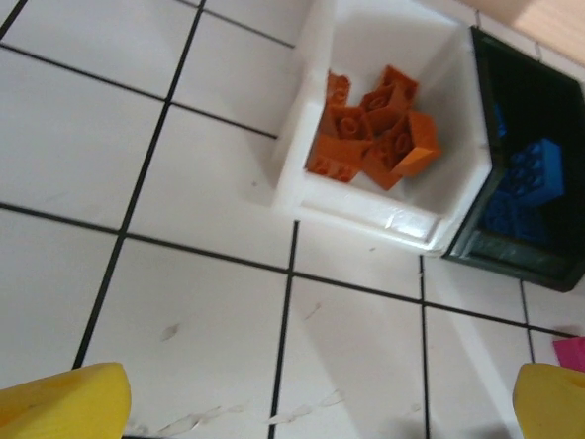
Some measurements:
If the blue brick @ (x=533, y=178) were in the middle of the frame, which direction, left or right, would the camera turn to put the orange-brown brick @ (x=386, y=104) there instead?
left
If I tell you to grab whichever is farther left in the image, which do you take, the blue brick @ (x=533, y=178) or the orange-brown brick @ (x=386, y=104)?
the orange-brown brick
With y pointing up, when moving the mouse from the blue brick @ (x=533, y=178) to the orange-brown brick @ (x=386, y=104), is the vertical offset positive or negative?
positive
